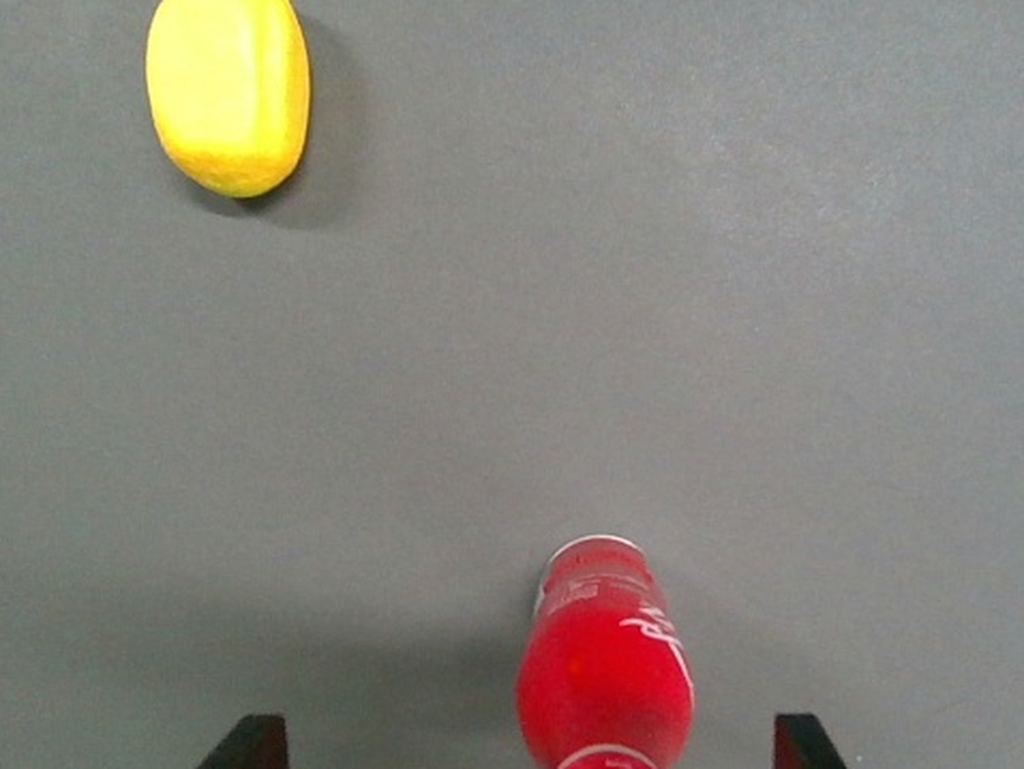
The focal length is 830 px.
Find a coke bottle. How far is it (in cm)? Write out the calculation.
Position in the image: (603, 686)
Endpoints: (521, 724), (688, 724)
Size in pixels = 688 - 521 = 167 px
Physical size ≈ 4.1 cm
Depth = focal length * physical size / size in pixels = 830 * 4.1 / 167 = 20.4 cm
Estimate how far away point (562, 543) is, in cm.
34.2
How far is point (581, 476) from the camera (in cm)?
33.9
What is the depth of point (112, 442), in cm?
33.7
